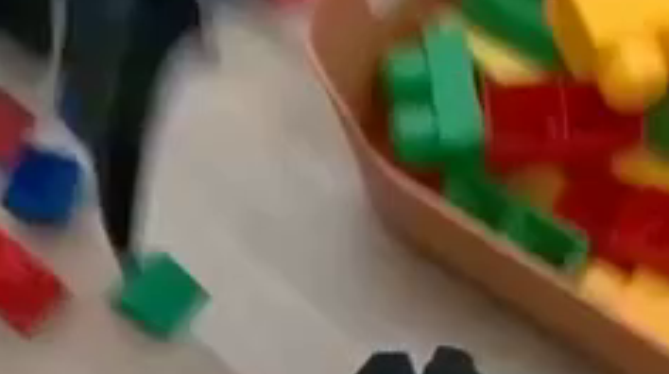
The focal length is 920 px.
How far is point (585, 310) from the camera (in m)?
0.340
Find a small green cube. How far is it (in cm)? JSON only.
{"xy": [160, 298], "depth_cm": 42.3}
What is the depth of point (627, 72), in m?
0.352
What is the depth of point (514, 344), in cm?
40.6
